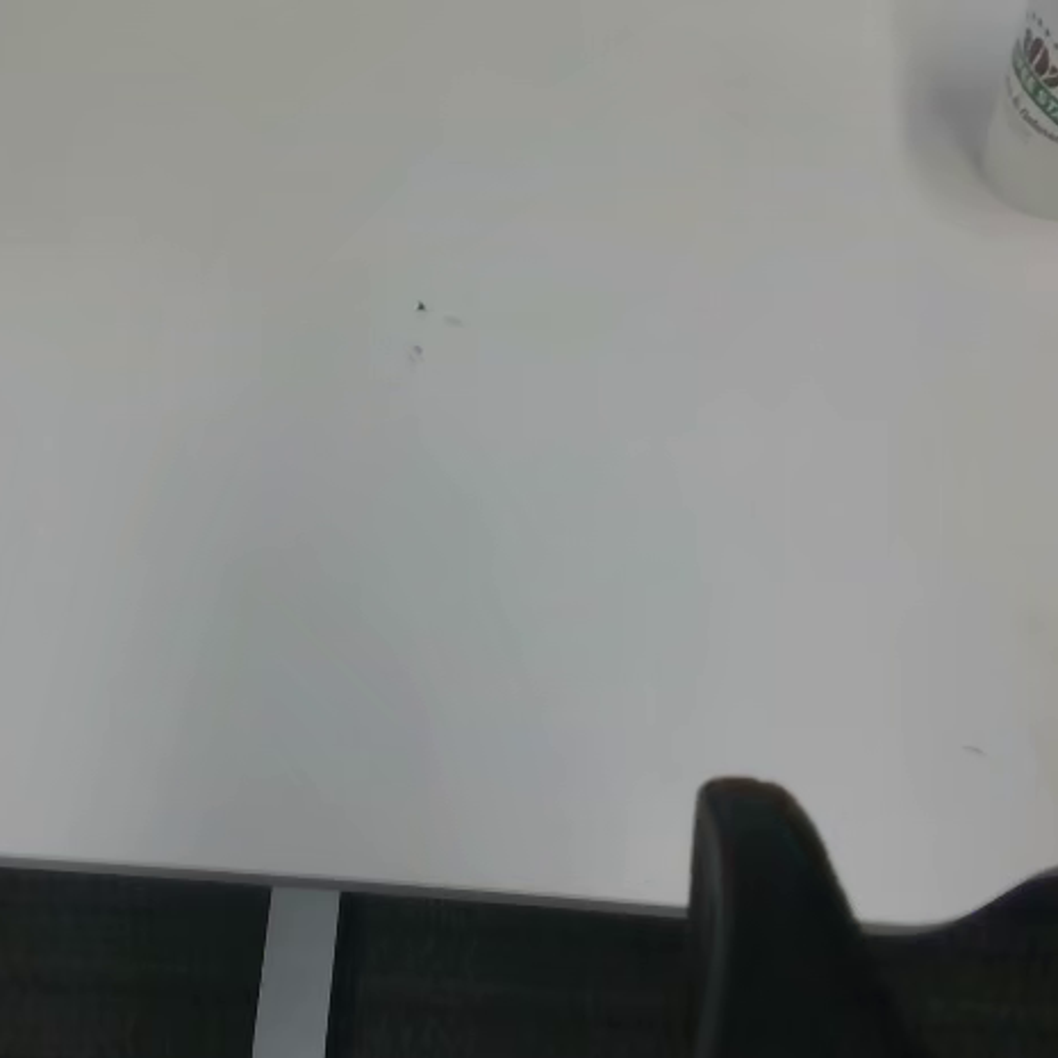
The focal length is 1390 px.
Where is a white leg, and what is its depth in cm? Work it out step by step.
Location: (294, 1006)
Edge pixels: (263, 984), (331, 990)
Size in pixels = sqrt((331 - 263)**2 + (990 - 984)**2) = 68 px
Actual size ~ 5.8 cm
Depth = focal length * actual size / size in pixels = 1390 * 5.8 / 68 = 118.6 cm
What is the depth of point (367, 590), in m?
0.51
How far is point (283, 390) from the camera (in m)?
0.54
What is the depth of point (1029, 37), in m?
0.55
